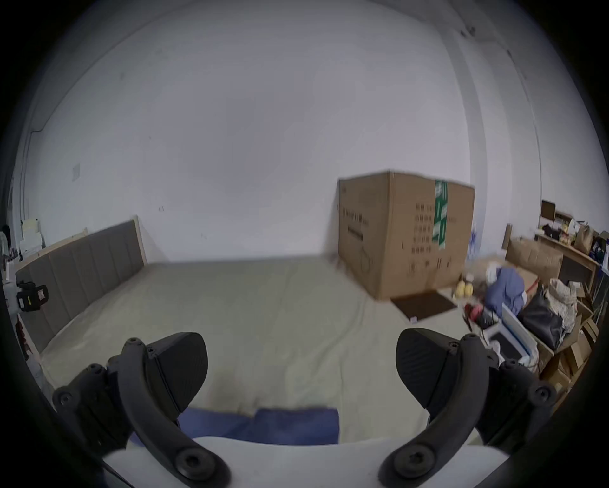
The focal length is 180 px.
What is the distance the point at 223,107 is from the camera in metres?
0.870

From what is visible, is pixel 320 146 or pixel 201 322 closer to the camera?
pixel 201 322

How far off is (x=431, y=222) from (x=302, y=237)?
0.790 meters

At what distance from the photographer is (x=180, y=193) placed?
1.010 m

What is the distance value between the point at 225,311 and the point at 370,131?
4.333ft

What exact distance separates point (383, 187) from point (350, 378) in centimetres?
61.2

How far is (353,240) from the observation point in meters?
0.938

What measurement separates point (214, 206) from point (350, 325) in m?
1.042

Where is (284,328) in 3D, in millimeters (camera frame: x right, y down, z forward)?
(-67, 275, 549)

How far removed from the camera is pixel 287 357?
17.01 inches

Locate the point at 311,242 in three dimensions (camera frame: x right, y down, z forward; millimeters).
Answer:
(43, -13, 1215)

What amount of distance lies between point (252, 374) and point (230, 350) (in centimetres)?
11.2

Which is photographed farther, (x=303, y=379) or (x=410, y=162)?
(x=410, y=162)

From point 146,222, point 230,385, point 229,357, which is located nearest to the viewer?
point 230,385

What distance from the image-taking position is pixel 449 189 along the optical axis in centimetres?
57.3

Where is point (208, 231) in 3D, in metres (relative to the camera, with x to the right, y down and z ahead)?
(-0.654, -0.087, 1.110)

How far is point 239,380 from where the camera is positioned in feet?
1.143

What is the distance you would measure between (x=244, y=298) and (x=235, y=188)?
70.0cm

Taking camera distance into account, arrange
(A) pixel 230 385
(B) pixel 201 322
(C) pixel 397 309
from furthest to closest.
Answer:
(C) pixel 397 309 → (B) pixel 201 322 → (A) pixel 230 385

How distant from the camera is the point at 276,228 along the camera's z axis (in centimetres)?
116.1

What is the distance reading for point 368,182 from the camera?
0.707m

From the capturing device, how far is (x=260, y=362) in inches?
16.17

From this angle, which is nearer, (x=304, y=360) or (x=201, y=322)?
(x=304, y=360)
